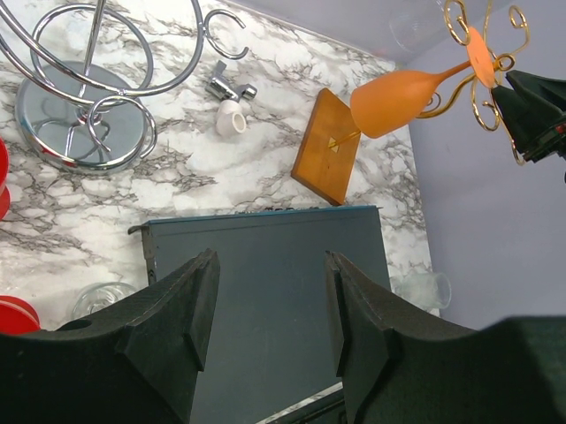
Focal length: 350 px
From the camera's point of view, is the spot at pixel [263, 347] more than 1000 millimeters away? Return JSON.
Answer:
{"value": false}
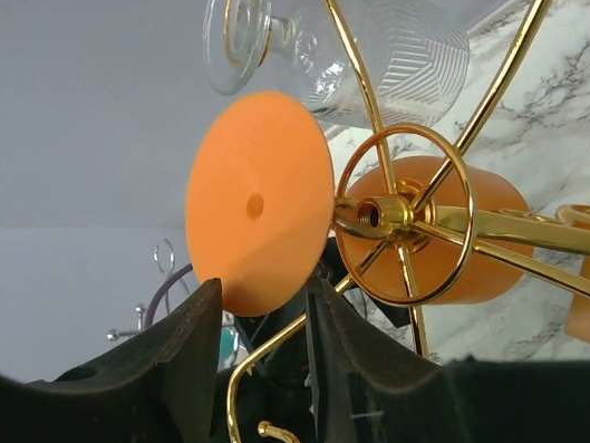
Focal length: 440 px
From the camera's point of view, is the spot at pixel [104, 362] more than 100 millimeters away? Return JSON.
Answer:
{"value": false}
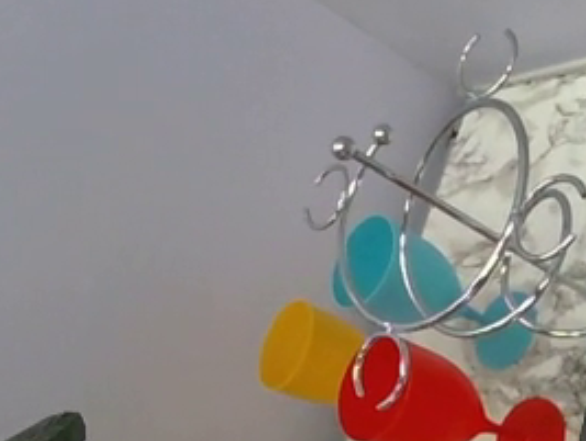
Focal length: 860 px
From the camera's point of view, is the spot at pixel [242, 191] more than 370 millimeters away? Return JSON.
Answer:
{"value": true}
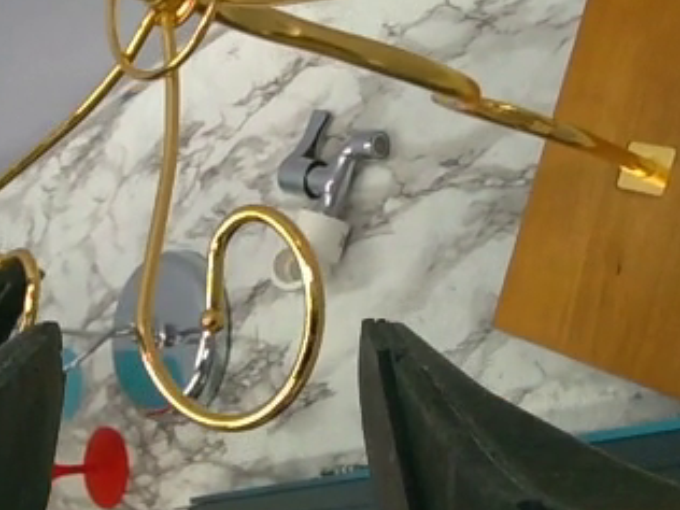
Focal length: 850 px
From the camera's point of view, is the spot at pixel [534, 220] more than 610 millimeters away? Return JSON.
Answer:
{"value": false}
